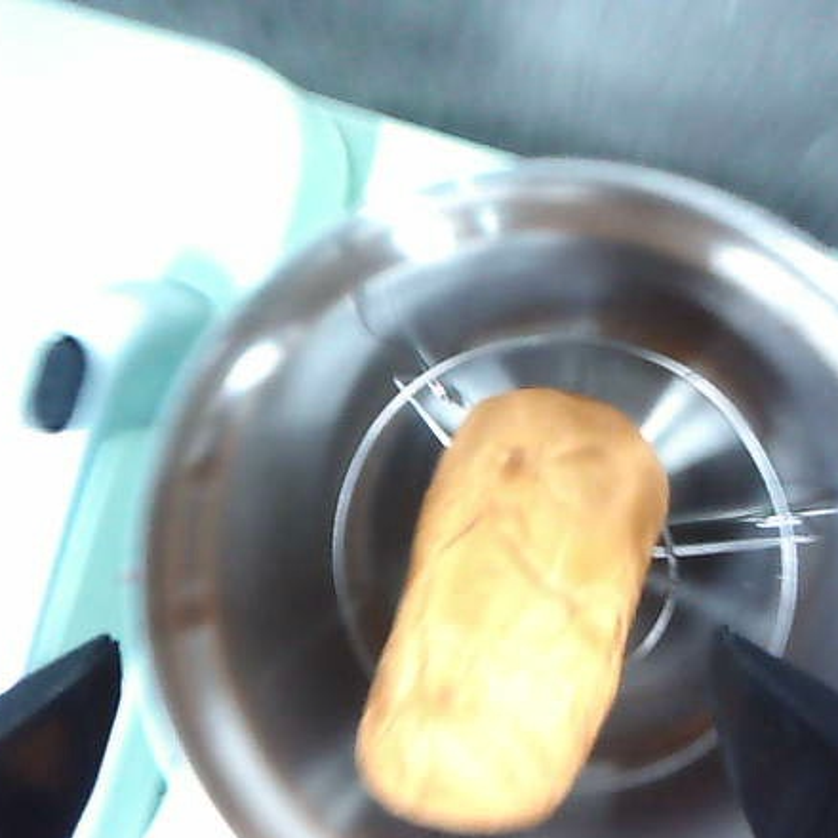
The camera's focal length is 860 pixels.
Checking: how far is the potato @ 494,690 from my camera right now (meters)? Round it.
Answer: Estimated at 0.16 m.
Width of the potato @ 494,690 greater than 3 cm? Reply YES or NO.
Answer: YES
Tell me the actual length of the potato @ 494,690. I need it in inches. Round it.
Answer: I'd say 4 in.
